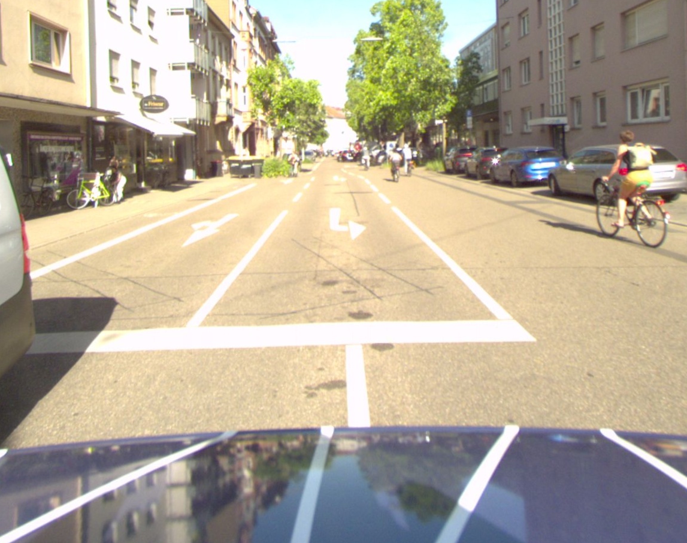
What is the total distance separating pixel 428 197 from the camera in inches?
688

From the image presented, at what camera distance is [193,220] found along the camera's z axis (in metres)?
13.9

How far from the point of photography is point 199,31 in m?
26.9

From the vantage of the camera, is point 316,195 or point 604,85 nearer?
point 316,195

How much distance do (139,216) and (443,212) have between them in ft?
28.2

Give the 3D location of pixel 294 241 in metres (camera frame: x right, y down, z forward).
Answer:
(-0.91, -0.57, 10.05)

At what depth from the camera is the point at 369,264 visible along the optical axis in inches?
311

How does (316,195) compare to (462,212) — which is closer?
(462,212)

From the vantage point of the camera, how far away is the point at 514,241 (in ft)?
31.4

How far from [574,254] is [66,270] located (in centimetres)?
773

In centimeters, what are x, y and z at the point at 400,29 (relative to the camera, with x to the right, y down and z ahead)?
(471, -1978, 4209)

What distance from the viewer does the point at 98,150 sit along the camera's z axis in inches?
719

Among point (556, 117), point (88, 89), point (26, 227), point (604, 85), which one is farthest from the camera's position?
point (556, 117)

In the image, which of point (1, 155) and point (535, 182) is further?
point (535, 182)

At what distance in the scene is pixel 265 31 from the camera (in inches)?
2328

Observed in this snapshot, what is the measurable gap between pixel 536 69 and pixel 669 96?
11.3m

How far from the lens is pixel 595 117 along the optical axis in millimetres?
22341

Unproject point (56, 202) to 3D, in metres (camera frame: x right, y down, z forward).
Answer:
(-7.81, -1.87, 14.50)

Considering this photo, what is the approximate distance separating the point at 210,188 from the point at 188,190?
5.75ft

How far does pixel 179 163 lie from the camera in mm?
30750

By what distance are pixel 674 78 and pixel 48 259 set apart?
715 inches

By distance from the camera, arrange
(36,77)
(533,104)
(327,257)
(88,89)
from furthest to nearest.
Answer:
(533,104)
(88,89)
(36,77)
(327,257)

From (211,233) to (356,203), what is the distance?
5.61 meters
